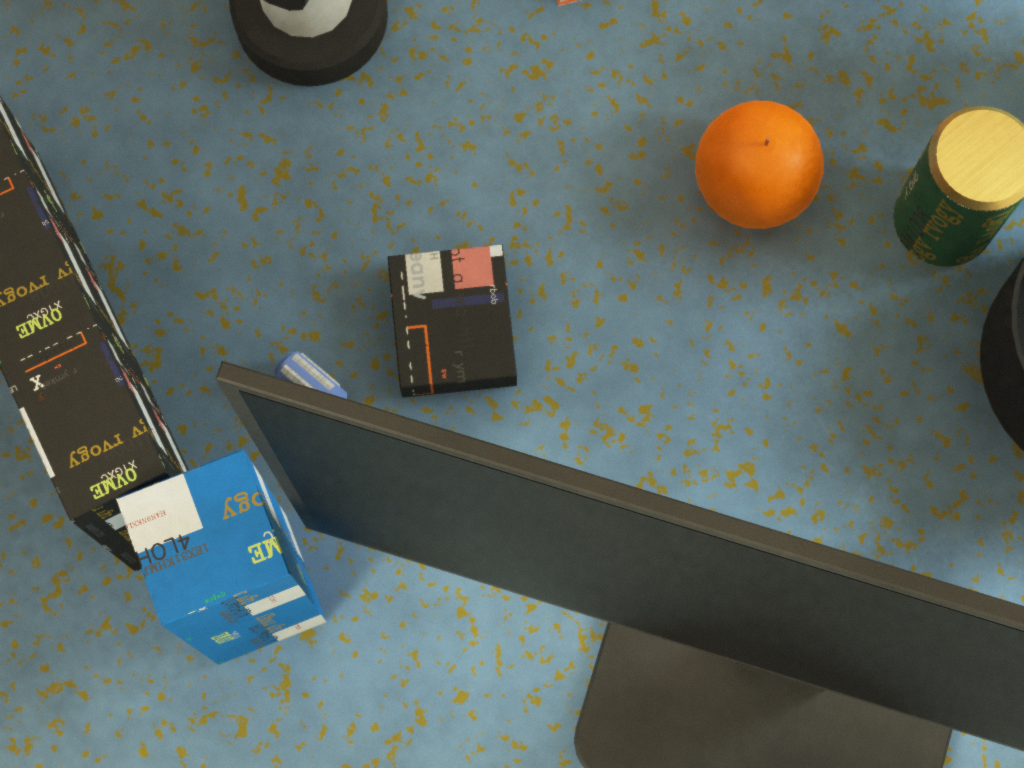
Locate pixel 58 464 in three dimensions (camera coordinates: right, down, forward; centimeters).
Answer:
(-24.3, 4.3, 107.3)

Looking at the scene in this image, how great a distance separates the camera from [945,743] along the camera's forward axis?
1.216 metres

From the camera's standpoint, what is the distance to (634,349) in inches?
50.62

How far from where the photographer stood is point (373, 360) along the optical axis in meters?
1.284

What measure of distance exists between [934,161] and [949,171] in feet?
0.035

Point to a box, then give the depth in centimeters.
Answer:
(452, 321), 126.3 centimeters

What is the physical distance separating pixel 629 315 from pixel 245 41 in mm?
307

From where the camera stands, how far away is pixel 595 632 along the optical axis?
1243mm

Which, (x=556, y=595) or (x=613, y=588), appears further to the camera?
(x=556, y=595)

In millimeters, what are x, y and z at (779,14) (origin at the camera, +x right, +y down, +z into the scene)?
(179, -248, 1340)

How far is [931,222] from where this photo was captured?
1233 millimetres

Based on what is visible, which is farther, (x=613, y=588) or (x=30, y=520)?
(x=30, y=520)

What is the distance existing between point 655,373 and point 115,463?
0.373m

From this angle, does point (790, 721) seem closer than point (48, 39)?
Yes

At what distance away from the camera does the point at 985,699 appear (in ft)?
3.225

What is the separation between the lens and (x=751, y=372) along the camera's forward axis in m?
1.282

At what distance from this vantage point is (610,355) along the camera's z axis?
1.285 metres

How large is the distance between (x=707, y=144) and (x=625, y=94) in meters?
0.094
